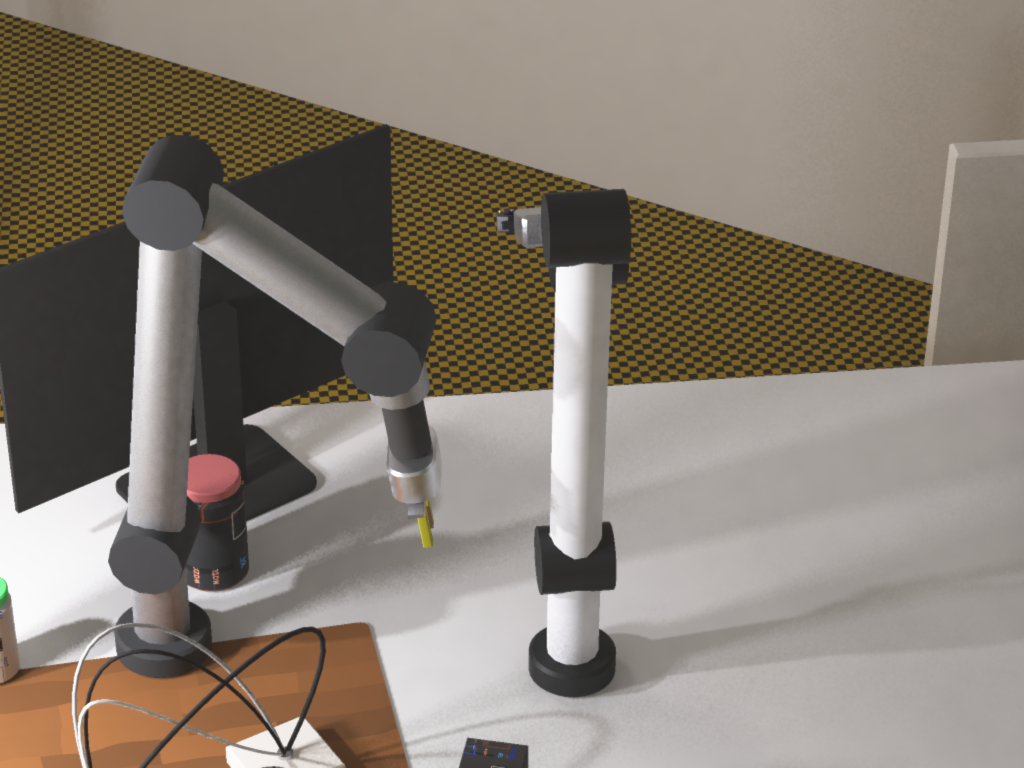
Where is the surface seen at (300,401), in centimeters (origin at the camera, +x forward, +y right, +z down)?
(476.9, -36.2, 3.0)

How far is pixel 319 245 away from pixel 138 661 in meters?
0.579

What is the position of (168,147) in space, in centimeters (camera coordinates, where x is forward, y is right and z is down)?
(292.6, -36.1, -24.9)

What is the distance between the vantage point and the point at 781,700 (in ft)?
10.672

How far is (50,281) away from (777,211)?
2197mm

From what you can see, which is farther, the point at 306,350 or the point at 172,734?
the point at 306,350

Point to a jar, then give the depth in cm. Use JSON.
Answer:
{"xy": [218, 524], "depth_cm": 333.9}

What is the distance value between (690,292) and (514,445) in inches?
57.39

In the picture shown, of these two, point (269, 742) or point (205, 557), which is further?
point (205, 557)

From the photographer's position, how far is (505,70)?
5310 mm

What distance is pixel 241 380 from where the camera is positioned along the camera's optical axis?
3.505m

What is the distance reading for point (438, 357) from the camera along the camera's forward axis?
4878 mm

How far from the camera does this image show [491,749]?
298.9 cm

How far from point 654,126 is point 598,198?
2335mm

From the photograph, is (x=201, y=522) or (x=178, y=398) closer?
(x=178, y=398)

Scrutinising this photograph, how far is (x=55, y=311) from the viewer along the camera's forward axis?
3262mm

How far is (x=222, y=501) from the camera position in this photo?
3.328 metres

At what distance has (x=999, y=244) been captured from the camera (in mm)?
4080
